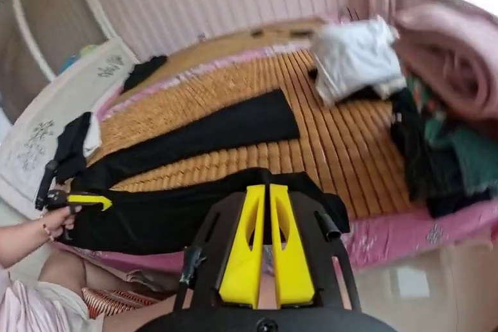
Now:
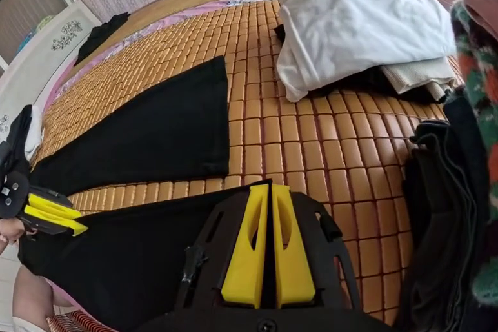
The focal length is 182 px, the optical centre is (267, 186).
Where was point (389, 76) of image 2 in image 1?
[376, 90]
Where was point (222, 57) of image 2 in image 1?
[280, 89]
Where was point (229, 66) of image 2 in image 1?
[285, 93]
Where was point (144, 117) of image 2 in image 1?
[235, 118]
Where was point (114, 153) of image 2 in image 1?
[213, 137]
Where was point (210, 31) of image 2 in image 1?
[261, 72]
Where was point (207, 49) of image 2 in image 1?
[265, 84]
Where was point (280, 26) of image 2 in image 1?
[314, 68]
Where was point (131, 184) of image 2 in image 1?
[233, 151]
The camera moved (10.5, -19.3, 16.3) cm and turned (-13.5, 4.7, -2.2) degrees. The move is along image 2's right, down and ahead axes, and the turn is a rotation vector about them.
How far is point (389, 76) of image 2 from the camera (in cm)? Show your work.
In image 1: (376, 90)
Lens distortion: too large to triangulate
Depth by eye ≈ 21.1 cm
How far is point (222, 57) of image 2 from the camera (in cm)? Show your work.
In image 1: (280, 89)
Lens distortion: too large to triangulate
Depth by eye ≈ 31.8 cm
